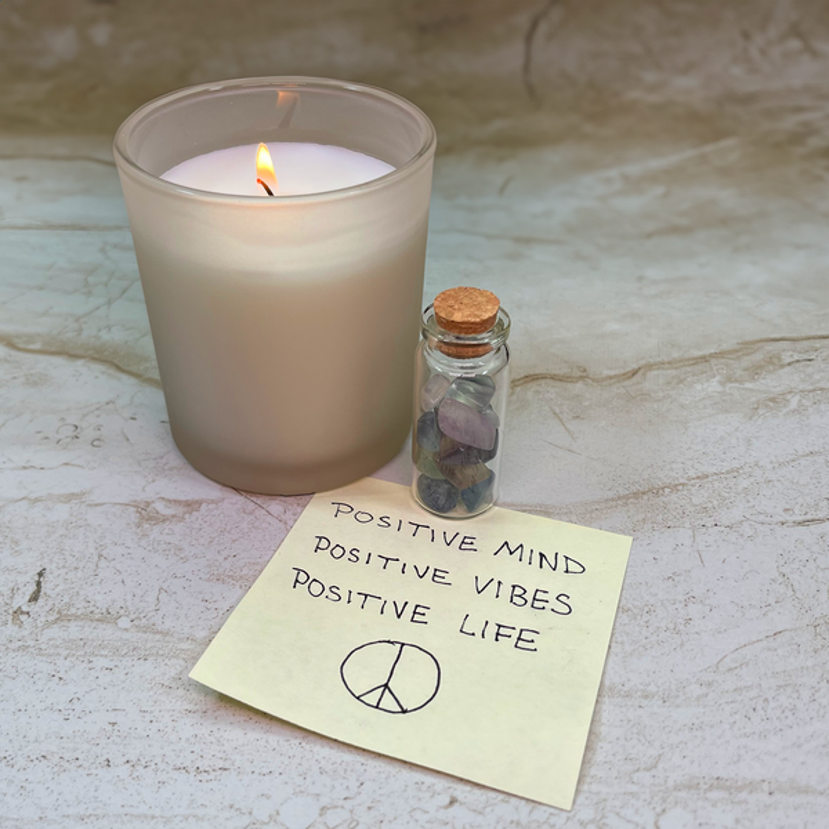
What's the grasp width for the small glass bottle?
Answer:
20 mm
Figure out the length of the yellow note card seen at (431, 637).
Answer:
77 mm
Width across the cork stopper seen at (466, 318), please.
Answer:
15 mm
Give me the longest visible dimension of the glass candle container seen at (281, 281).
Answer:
92 mm
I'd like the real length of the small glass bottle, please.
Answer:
51 mm
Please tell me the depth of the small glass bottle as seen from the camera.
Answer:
323 mm
